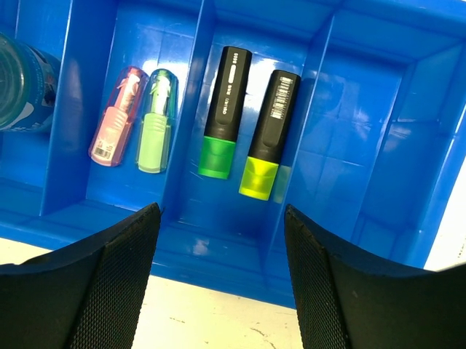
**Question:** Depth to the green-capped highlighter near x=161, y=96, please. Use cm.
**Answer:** 23.2 cm

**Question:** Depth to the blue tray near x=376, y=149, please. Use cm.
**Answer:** 24.5 cm

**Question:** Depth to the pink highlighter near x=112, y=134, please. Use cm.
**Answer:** 23.3 cm

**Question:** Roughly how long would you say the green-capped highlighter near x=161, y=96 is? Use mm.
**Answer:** 86 mm

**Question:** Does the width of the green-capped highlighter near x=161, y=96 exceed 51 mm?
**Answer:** no

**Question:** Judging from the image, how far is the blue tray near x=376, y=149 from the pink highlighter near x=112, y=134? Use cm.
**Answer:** 22.3 cm

